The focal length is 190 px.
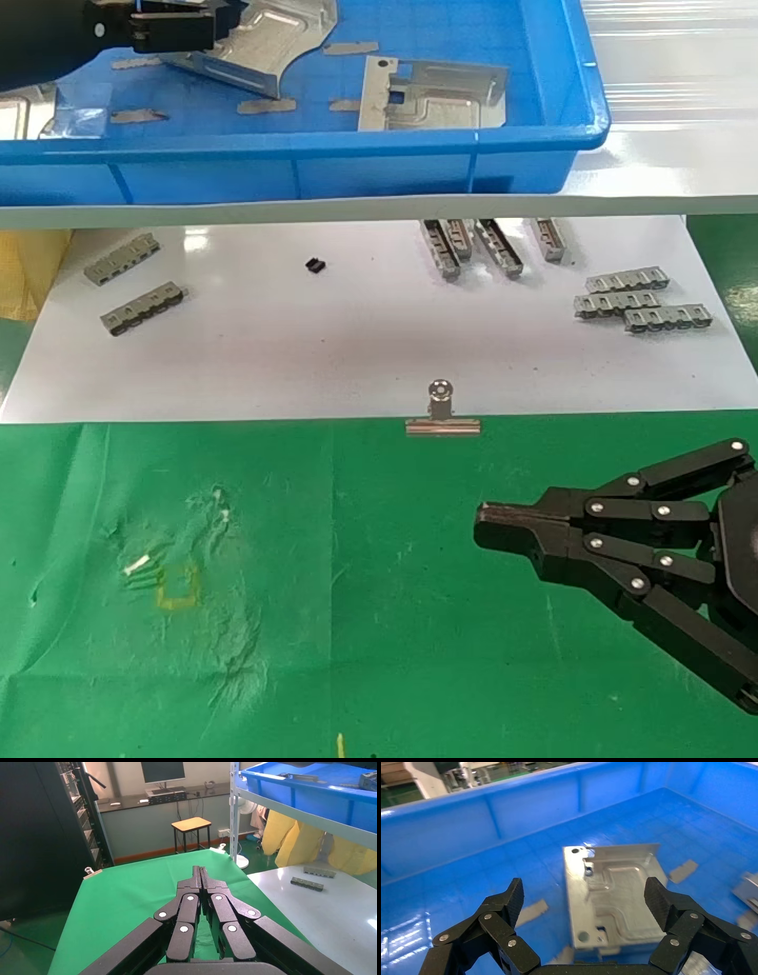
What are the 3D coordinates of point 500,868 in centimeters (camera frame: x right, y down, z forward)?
(-12.9, -0.5, 35.5)

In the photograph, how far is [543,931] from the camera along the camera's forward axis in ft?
0.871

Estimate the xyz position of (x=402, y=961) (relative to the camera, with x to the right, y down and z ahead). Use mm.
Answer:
(-208, 114, 240)

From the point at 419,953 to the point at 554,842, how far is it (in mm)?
281

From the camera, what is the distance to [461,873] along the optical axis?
347 millimetres

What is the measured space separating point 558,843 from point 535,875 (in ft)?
0.331

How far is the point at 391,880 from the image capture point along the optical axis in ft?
1.091

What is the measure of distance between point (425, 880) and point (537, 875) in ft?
0.643

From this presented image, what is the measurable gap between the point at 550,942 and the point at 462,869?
0.223 metres

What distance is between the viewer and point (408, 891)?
0.320m

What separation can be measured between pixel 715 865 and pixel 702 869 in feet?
0.097

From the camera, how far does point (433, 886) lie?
0.327m

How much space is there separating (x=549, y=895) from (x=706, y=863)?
29.6 centimetres

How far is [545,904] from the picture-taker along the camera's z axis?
0.297 meters

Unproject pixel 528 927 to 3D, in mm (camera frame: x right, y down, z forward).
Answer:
(-59, 80, 270)

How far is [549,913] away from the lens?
28.6 cm

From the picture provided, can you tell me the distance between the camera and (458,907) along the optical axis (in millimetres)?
296

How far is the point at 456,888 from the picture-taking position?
0.323 meters
